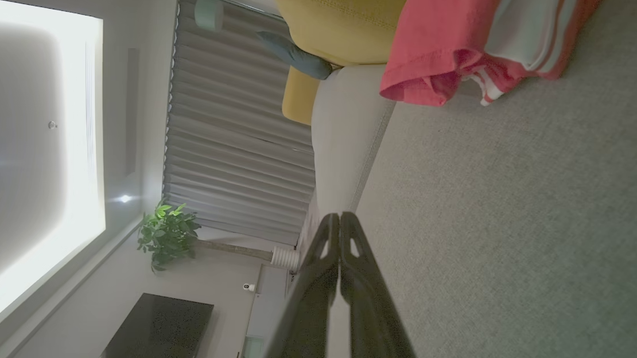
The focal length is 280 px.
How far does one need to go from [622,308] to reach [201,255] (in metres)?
4.165

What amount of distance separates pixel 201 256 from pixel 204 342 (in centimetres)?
130.5

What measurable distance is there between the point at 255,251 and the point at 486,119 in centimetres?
384.5

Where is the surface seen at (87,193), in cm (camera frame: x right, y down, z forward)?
(-232.3, 15.0, 293.3)

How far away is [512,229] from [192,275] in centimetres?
382.8

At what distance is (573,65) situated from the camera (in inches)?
5.69

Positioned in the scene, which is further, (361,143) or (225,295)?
(225,295)

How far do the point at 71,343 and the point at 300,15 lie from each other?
3.202m

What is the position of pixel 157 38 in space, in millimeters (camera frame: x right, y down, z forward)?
(-1865, -1634, 3472)

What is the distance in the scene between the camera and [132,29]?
10.470 ft

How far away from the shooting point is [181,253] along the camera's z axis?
356.2 centimetres

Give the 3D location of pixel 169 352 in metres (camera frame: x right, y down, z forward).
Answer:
(-1.319, 1.530, 2.433)

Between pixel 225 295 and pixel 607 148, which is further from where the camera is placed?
pixel 225 295

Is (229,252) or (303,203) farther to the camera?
(303,203)

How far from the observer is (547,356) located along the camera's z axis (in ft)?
0.400

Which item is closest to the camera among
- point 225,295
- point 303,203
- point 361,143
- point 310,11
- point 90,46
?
point 310,11

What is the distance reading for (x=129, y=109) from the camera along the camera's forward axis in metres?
3.489

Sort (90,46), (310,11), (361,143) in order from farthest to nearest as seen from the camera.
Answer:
(90,46) > (361,143) > (310,11)

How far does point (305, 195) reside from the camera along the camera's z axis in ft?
14.100

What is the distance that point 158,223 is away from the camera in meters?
3.457

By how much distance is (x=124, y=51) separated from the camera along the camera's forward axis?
3.150 metres

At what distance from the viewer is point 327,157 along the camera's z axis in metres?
1.004

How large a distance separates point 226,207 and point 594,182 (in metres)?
4.486
